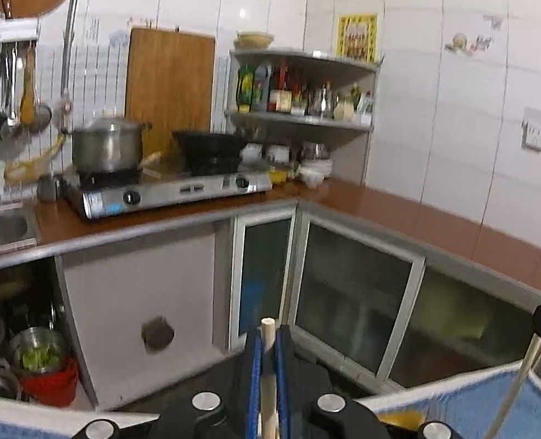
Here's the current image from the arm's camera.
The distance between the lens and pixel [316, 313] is 1.4m.
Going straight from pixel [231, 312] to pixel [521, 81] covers 1.6m.
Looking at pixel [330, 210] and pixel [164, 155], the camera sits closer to pixel [330, 210].
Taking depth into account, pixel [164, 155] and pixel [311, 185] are 0.7m apart.
